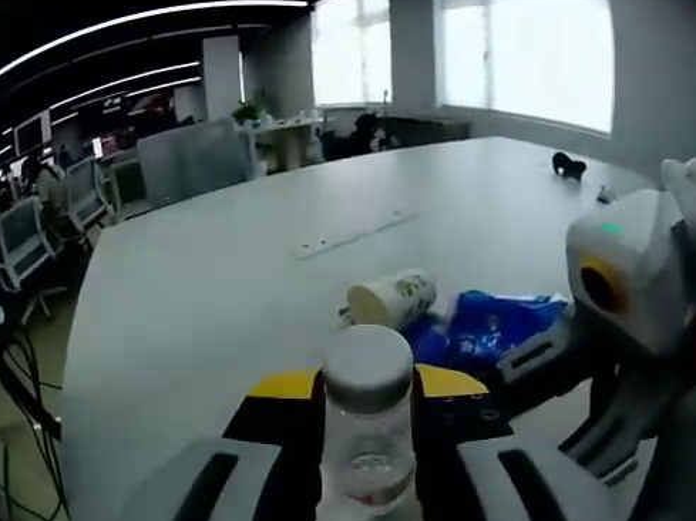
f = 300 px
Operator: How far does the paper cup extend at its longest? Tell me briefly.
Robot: Along its longest axis, the paper cup measures 9.8 cm.
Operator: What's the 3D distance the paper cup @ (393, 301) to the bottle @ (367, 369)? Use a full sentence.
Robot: The direct distance between the paper cup @ (393, 301) and the bottle @ (367, 369) works out to 19.5 cm.
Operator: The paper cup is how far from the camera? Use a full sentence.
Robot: The distance between the camera and the paper cup comes out to 29.3 cm.
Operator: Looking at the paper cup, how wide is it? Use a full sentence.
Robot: The physical width of the paper cup comes out to 5.5 cm.
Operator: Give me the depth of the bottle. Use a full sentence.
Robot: From where the picture was taken, the bottle is about 10.1 cm away.
